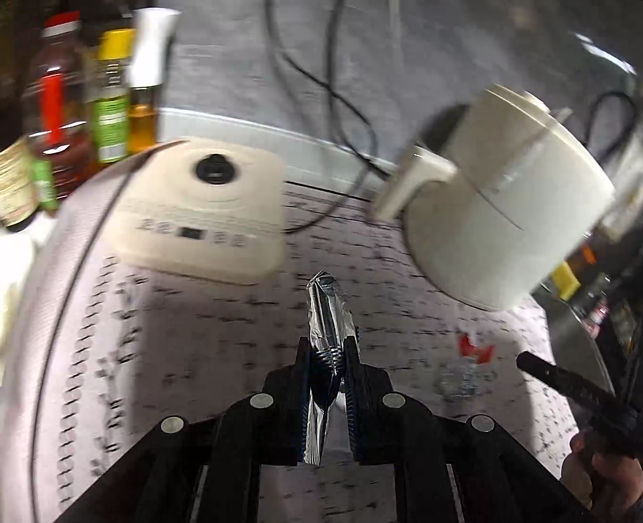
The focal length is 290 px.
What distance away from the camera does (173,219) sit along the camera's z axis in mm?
245

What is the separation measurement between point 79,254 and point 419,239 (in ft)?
1.27

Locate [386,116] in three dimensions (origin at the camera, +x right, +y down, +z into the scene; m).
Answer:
(0.097, -0.217, 0.392)

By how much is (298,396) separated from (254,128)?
39.1 centimetres

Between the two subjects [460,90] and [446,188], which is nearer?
[446,188]

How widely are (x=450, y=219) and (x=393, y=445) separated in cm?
30.0

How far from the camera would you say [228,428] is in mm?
60

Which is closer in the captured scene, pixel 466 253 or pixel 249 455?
pixel 249 455

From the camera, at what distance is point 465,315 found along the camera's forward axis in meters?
0.34

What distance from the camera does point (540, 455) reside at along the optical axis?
222 mm

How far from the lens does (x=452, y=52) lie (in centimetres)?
30.8

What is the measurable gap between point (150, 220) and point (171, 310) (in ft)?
0.29

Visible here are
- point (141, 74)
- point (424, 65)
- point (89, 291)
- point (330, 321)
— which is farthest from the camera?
point (424, 65)

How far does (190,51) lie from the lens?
28.6cm

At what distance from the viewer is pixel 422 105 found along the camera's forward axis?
377 millimetres

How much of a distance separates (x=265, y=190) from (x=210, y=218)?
82 millimetres

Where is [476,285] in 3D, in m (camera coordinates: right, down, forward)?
(0.188, 0.028, 0.318)

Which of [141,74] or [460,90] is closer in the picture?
[141,74]

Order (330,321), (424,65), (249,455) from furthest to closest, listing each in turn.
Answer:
(424,65) > (330,321) > (249,455)

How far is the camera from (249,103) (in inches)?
14.20

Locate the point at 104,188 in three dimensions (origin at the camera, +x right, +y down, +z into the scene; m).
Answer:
(-0.234, -0.081, 0.243)

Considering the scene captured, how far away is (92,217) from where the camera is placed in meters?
0.23

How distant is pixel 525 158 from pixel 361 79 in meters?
0.24
